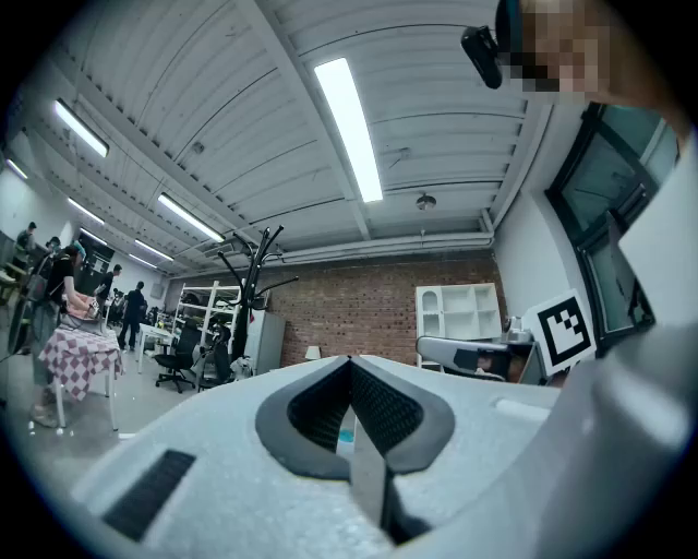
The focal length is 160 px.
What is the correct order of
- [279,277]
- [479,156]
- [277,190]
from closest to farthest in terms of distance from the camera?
[479,156]
[277,190]
[279,277]

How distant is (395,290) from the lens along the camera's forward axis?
7.773 feet

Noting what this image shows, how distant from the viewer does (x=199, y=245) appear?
2888 mm

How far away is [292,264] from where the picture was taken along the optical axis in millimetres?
3156

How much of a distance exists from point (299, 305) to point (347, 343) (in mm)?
1071

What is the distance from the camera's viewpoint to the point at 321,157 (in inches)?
58.26

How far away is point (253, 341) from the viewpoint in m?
2.087

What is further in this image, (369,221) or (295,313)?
(295,313)

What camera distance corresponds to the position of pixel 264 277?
326.4 centimetres

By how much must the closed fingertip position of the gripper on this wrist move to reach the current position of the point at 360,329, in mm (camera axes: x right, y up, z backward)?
(159, -740, -2207)

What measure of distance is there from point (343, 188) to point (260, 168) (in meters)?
1.008

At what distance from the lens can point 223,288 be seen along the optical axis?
104.31 inches

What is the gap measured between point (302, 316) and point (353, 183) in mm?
2136

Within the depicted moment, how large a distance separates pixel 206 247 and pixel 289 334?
2.961 m

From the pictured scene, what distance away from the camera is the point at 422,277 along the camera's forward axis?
7.586 ft

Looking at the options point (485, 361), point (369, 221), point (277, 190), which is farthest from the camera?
point (369, 221)

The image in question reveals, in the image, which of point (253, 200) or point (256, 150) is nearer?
point (256, 150)

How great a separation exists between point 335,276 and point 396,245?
3.696 ft

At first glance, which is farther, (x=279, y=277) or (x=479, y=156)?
(x=279, y=277)

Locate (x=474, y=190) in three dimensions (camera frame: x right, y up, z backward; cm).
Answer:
(154.4, 103.1, -160.3)

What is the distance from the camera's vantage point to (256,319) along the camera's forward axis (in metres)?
2.195

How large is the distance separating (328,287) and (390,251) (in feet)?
3.806

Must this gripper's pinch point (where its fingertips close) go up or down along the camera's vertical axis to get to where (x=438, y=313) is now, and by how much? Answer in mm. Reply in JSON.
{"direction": "down", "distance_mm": 410}

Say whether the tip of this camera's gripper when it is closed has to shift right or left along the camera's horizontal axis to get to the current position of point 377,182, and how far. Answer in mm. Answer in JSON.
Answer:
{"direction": "right", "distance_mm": 249}

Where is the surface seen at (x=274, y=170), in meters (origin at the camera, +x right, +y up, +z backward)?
(-0.857, 1.192, -1.620)

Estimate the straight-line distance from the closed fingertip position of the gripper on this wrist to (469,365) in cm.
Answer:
11.4

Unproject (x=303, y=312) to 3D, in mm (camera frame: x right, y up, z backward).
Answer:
(-762, -647, -2689)
